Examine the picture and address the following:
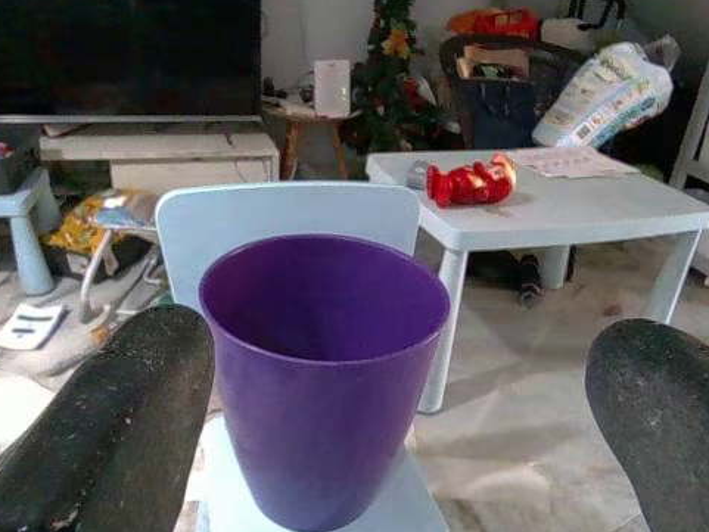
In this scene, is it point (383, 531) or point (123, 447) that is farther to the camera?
point (383, 531)

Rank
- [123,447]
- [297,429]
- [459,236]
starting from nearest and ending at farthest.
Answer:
[123,447]
[297,429]
[459,236]

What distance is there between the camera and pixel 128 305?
159.5cm

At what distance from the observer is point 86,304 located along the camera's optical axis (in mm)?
1419

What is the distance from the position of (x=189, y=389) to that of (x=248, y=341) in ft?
2.257

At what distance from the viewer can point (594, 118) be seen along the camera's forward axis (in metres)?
1.731

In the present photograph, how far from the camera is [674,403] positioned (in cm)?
7.7

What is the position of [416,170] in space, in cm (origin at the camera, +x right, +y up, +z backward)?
(14.0, 21.7, -136.7)

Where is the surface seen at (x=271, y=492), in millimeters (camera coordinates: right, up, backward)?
(-94, -258, -674)

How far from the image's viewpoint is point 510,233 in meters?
1.155

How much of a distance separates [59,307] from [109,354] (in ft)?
5.529

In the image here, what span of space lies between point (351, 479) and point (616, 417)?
1.966 feet

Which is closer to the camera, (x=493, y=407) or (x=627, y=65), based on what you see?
(x=493, y=407)

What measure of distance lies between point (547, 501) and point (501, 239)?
1.656 ft

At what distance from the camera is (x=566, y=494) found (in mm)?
1133

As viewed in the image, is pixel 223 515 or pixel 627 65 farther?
pixel 627 65

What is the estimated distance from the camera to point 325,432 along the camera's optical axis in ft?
1.911

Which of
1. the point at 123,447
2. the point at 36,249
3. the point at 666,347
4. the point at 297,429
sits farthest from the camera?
the point at 36,249

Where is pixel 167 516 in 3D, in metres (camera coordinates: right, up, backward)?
(-0.024, -0.032, -0.076)

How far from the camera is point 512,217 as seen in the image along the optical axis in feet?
3.993

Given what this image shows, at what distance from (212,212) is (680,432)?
0.753m

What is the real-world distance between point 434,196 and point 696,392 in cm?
118.4

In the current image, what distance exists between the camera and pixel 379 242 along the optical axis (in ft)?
2.844
